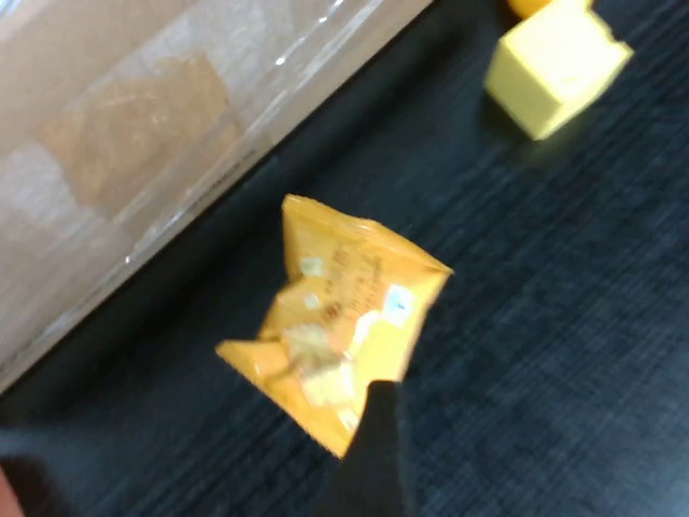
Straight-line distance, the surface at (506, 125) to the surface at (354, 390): 14.2 cm.
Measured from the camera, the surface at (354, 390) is 23.7 cm away.
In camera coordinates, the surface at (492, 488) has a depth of 25.1 cm.
